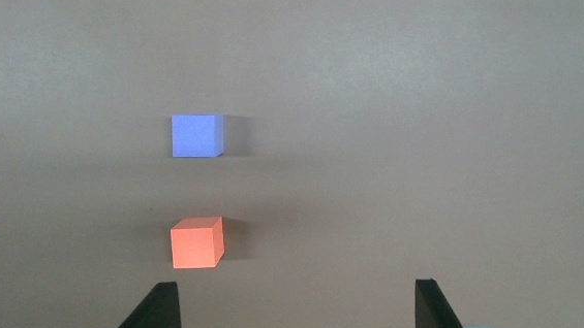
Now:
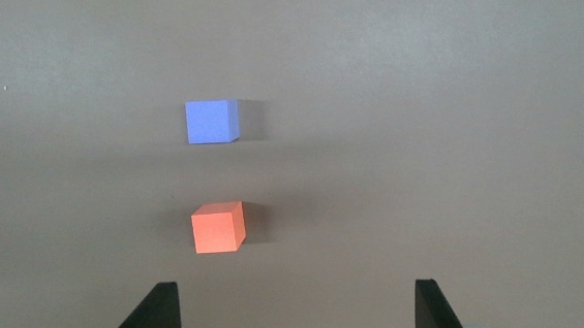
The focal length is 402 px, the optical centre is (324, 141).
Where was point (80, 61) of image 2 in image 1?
[64, 67]
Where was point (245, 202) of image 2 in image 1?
[226, 218]
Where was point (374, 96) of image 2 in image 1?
[359, 118]
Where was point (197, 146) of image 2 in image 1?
[180, 160]
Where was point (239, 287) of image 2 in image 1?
[214, 304]
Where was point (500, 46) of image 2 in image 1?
[481, 77]
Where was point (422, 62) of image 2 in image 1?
[406, 88]
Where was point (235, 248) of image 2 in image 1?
[213, 264]
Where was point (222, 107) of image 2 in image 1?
[209, 122]
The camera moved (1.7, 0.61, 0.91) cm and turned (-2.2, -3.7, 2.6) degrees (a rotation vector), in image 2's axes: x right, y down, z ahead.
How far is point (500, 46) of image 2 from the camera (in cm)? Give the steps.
In image 1: (481, 77)
Lens distortion: small
Without the rotation = (481, 77) rotated by (2.2, 3.7, -2.6) degrees = (509, 51)
Shift in x = 509 − 500 = 9 px, too small to triangulate
Depth by eye ≈ 59.2 cm
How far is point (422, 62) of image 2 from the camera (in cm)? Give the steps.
In image 1: (406, 88)
Lens distortion: small
Without the rotation = (406, 88) rotated by (2.2, 3.7, -2.6) degrees = (431, 67)
Shift in x = 431 − 422 = 9 px, too small to triangulate
Depth by eye ≈ 60.1 cm
